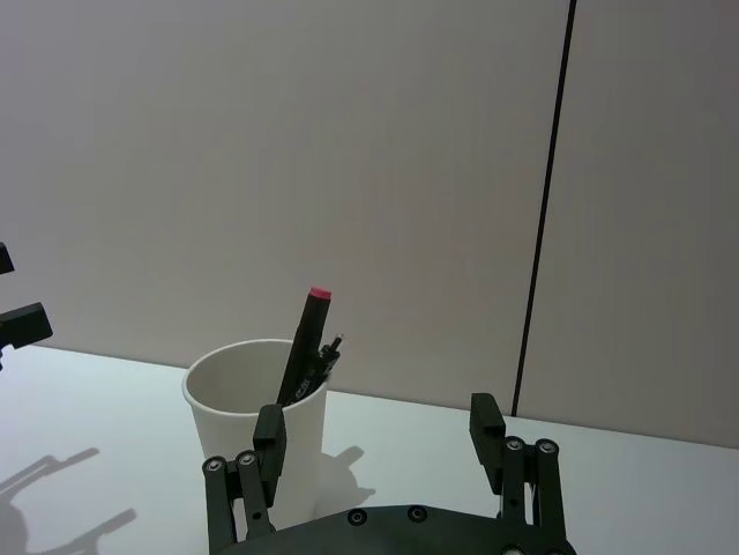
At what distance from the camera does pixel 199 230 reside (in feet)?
1.415

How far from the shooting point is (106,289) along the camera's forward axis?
19.10 inches

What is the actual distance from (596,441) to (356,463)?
203 mm

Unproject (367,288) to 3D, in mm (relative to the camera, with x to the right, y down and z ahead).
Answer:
(2, 9, 409)

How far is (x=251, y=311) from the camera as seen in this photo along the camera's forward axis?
45.0 cm

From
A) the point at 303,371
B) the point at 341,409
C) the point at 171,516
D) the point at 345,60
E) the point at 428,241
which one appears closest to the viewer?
the point at 303,371

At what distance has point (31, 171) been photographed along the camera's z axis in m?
0.453

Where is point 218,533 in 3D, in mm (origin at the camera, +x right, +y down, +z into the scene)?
(-38, 66, 117)

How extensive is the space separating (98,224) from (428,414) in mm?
377

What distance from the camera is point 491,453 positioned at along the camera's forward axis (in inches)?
5.60

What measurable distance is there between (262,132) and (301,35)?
0.269 ft

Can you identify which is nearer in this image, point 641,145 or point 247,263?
point 641,145

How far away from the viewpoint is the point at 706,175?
31.0cm

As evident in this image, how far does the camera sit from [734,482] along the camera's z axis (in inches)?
13.17

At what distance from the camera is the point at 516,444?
14.2 centimetres

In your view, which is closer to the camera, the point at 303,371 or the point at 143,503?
the point at 303,371

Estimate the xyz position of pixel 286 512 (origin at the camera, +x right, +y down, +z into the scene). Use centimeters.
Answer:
(-4.7, 14.1, 27.2)

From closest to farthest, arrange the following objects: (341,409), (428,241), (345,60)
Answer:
(345,60)
(428,241)
(341,409)

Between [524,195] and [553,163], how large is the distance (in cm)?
3.0

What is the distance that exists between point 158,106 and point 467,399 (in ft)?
1.254

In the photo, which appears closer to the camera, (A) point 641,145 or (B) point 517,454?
(B) point 517,454

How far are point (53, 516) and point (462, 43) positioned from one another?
1.424 ft

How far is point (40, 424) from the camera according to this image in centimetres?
39.8
